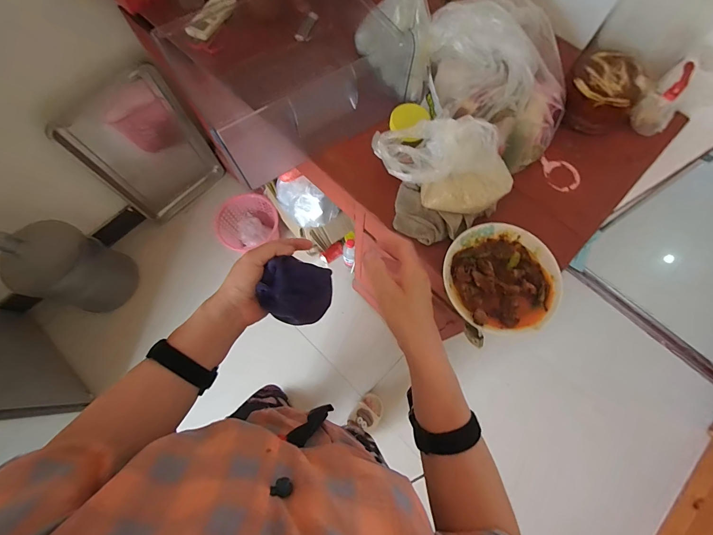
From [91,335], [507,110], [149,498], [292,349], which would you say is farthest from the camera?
[91,335]

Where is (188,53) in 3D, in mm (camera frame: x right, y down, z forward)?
(-392, -500, 799)

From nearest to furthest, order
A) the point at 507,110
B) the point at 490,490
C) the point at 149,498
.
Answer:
the point at 149,498 < the point at 490,490 < the point at 507,110

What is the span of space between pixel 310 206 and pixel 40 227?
86.2 centimetres

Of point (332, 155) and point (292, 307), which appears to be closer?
point (292, 307)

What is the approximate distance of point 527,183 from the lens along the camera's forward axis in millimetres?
703

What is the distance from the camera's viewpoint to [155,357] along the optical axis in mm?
366

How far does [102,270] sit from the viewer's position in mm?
1238

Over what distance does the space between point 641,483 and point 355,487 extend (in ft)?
6.048

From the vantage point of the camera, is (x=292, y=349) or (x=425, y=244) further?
(x=292, y=349)

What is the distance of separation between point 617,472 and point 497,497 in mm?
1711

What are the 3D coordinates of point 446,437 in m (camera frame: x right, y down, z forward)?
(0.095, 0.180, 0.361)

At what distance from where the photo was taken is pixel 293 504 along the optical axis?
278mm

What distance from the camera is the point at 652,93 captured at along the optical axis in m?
0.654

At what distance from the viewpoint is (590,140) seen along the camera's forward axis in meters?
0.747

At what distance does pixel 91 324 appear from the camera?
68.77 inches

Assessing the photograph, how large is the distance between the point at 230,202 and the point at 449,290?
1052 millimetres

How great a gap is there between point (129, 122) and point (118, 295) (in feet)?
2.906

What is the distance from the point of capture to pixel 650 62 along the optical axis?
2.058 feet

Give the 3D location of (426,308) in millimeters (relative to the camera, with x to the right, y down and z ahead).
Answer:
(74, 43, 364)

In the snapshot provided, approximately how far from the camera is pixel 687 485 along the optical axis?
135.1 cm

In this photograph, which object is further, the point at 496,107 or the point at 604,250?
the point at 604,250

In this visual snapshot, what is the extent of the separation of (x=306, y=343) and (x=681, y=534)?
154.5 centimetres
